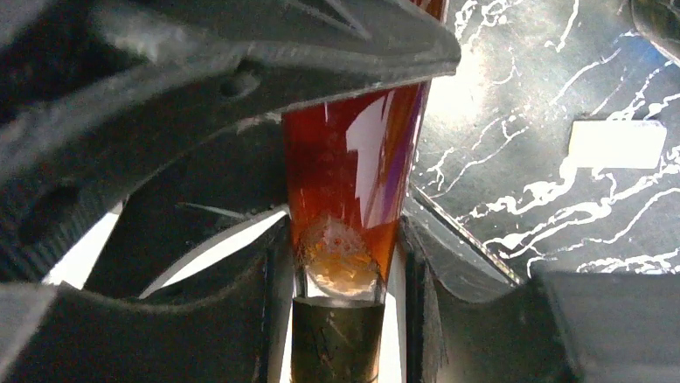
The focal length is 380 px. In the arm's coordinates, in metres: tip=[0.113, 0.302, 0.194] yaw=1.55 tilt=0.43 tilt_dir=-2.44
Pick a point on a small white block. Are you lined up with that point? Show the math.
Small white block: pixel (613, 144)
Where the gripper would land: (347, 221)
Error right in the image ≈ 0.143 m
Error up in the image ≈ -0.029 m, after correcting for the viewing angle (in raw pixels, the point is above the landing spot)
Image right, in the arm's axes = (cos(yaw), sin(yaw)) = (cos(1.55), sin(1.55)) = (0.021, 1.000)
Image up, in the arm's axes = (-sin(yaw), cos(yaw)) = (-1.000, 0.021)
Move = error right · image right + error up · image up = 0.143 · (0.021, 1.000) + (-0.029) · (-1.000, 0.021) = (0.032, 0.142) m
Goal = tip + move = (0.113, 0.302) + (0.032, 0.142) = (0.145, 0.444) m
Distance to move = √(0.032² + 0.142²) = 0.146 m
Lined up (within 0.02 m)? 0.146 ≥ 0.02, so no
